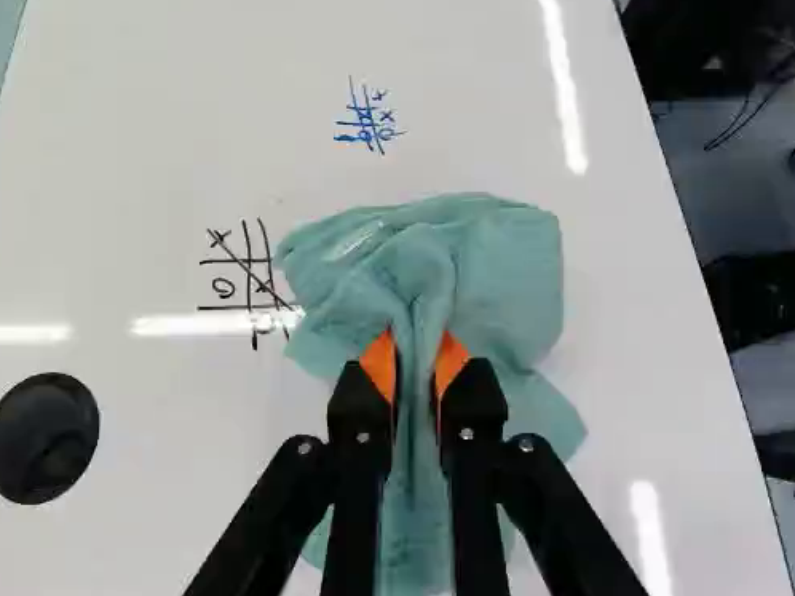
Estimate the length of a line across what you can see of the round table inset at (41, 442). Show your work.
Physical size ≈ 9.1 cm
Edge pixels: (41, 374), (41, 504)
Apparent size = 504 − 374 = 130 px
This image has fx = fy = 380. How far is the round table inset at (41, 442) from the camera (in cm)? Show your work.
Depth = focal length × physical size ÷ apparent size = 380 × 9.1 ÷ 130 = 26.6 cm
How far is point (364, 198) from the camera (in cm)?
31.9
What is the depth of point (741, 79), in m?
1.268
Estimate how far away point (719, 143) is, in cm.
123.3
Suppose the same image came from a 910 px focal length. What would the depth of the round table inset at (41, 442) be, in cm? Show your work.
Depth = focal length × physical size ÷ apparent size = 910 × 9.1 ÷ 130 = 63.7 cm
